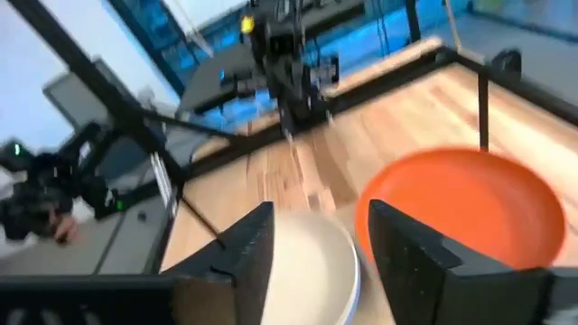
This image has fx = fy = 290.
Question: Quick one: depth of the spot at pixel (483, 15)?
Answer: 2781 millimetres

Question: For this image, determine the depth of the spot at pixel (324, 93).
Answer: 810 millimetres

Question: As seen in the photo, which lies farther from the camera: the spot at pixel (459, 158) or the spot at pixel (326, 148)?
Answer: the spot at pixel (326, 148)

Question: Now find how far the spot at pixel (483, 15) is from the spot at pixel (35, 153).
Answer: 3488 millimetres

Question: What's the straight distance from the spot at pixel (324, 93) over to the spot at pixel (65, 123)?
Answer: 2503 millimetres

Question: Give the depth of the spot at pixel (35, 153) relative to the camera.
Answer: 654 millimetres

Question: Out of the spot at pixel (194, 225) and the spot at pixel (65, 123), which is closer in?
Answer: the spot at pixel (194, 225)

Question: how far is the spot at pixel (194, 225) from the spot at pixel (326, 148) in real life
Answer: 325 millimetres

